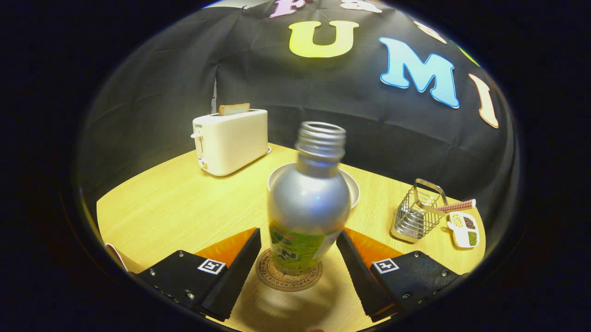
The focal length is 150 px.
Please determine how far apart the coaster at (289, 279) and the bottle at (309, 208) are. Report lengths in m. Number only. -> 0.146
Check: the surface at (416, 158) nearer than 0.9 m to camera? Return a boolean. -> true
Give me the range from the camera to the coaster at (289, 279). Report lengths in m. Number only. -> 0.142
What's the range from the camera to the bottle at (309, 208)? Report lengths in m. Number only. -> 0.081
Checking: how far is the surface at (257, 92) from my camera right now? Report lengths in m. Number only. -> 0.651
